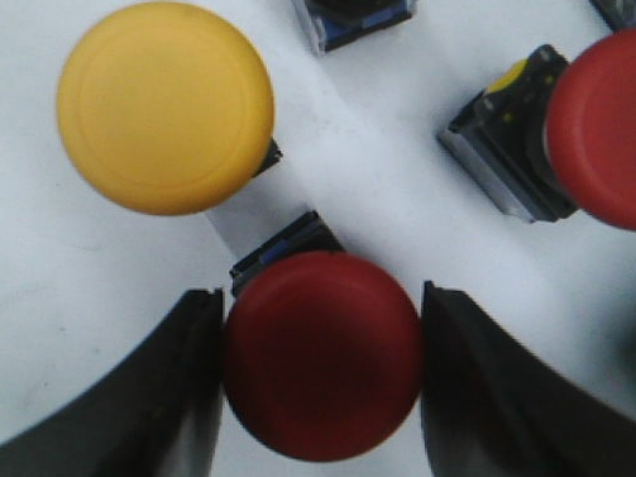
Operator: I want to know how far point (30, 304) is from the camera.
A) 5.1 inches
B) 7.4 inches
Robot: B
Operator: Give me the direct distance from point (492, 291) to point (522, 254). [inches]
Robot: 0.6 inches
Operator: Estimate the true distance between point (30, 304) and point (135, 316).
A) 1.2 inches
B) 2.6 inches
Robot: A
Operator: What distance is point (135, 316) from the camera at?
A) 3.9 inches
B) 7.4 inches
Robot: B
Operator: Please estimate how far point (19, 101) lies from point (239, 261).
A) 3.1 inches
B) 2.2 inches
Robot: A
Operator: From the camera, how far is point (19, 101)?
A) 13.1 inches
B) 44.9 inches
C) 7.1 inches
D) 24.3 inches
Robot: C
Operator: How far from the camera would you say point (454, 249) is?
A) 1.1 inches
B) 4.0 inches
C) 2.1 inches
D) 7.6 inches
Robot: D
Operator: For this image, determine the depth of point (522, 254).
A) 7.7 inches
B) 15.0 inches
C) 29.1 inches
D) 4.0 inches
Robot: A
